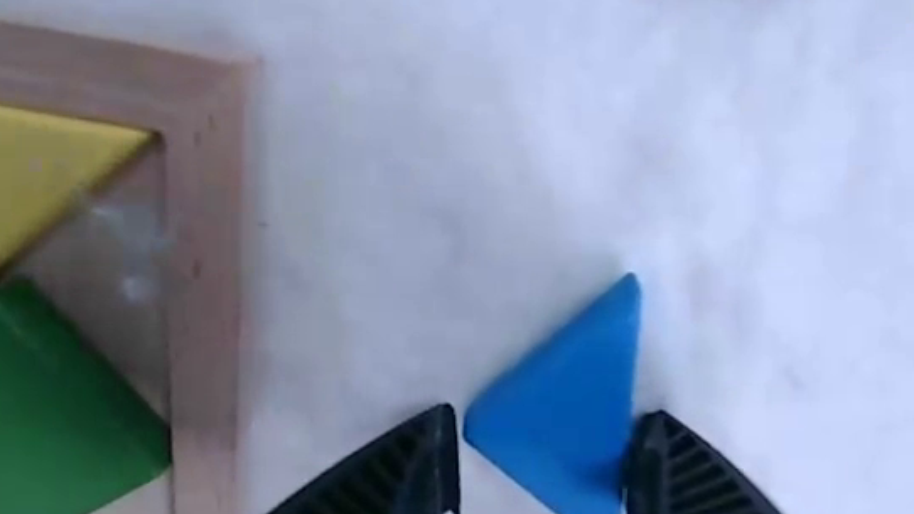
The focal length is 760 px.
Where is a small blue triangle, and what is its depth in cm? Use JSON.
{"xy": [562, 413], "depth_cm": 11.6}
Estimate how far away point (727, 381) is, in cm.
11.7
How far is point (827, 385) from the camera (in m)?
0.12
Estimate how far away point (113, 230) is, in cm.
10.6
